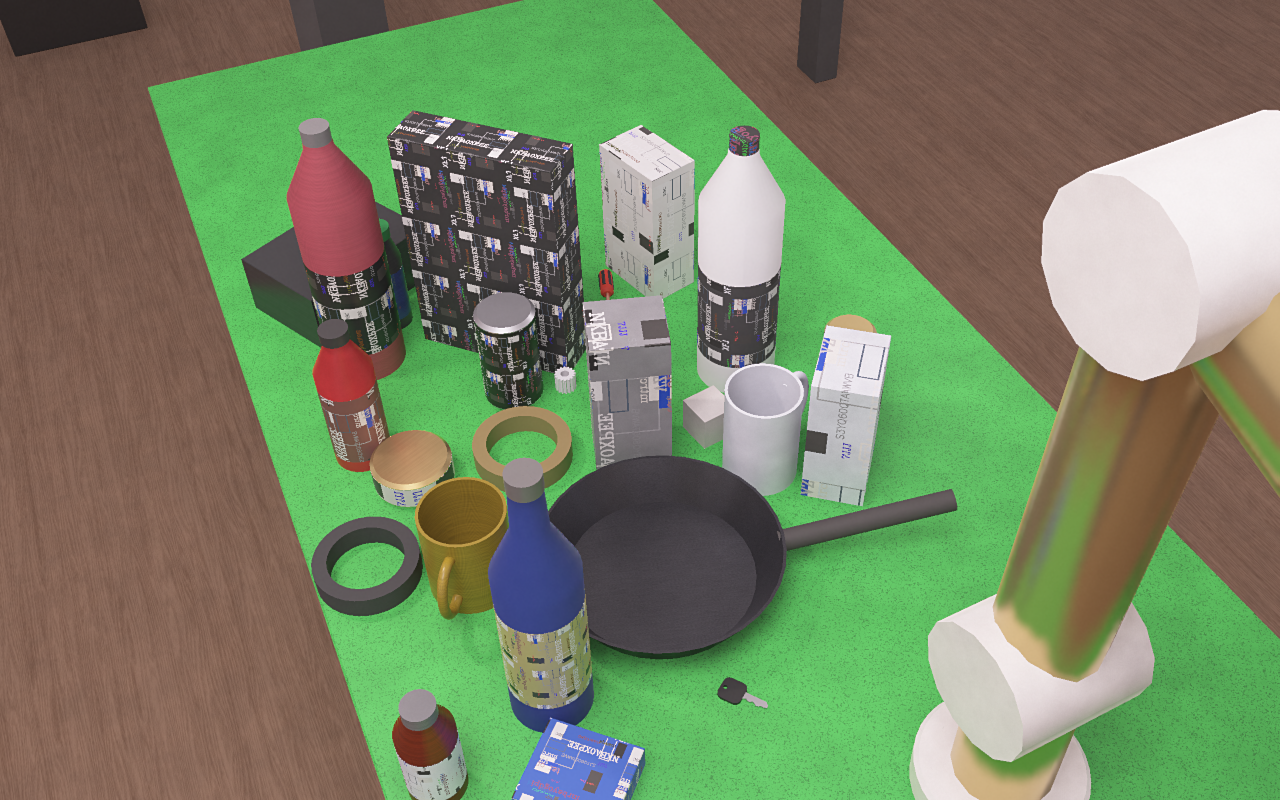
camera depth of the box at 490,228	1.34 meters.
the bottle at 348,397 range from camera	1.28 meters.
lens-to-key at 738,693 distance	1.15 meters.
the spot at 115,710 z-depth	2.11 meters.
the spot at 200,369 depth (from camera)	2.70 meters.
